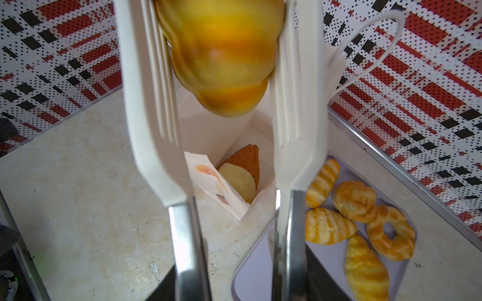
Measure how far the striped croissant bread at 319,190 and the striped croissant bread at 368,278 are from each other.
Roughly 0.164 m in a straight line.
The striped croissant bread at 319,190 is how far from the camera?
Approximately 0.378 m.
